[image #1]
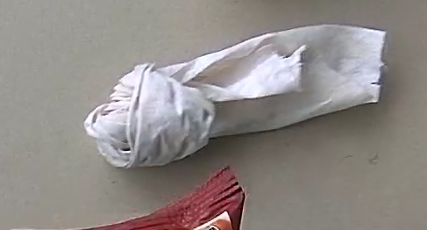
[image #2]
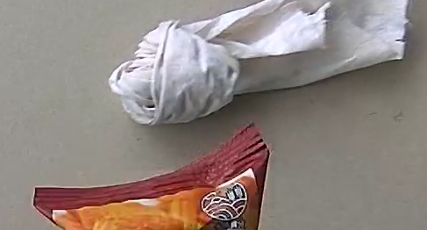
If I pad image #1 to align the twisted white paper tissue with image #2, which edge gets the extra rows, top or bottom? Bottom.
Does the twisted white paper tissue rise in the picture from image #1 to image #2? Yes.
